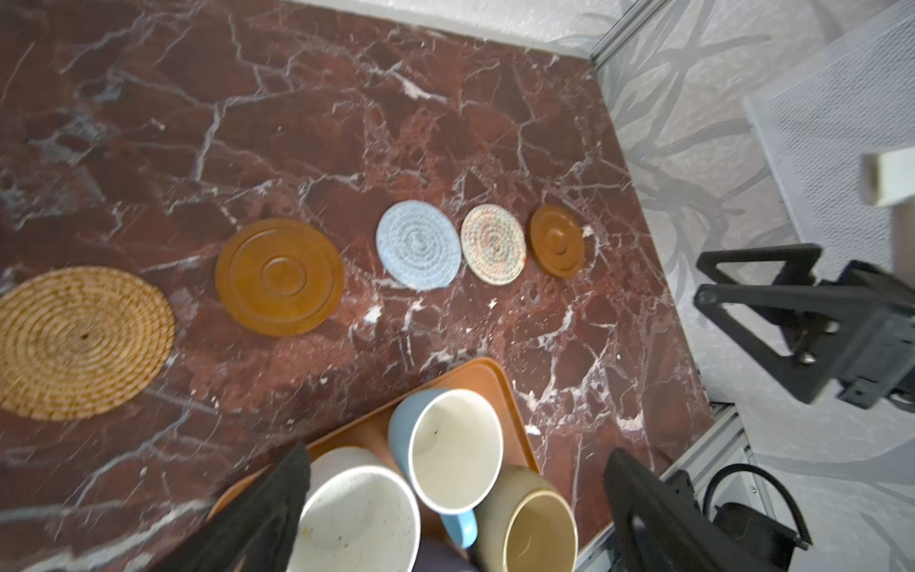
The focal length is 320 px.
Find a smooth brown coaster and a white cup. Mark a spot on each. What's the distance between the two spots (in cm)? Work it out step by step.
Smooth brown coaster: at (281, 265), depth ≈ 31.4 cm
White cup: at (360, 513), depth ≈ 28.6 cm
Gap in the image plane ≈ 22.5 cm
Depth gap = 31.4 - 28.6 = 2.8 cm
Distance = √(gap in the image plane² + depth gap²) = √(22.5² + 2.8²) = 22.7 cm
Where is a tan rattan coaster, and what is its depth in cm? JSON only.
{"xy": [87, 320], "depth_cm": 24.6}
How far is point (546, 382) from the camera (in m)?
0.437
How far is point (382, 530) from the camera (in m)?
0.265
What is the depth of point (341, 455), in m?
0.259
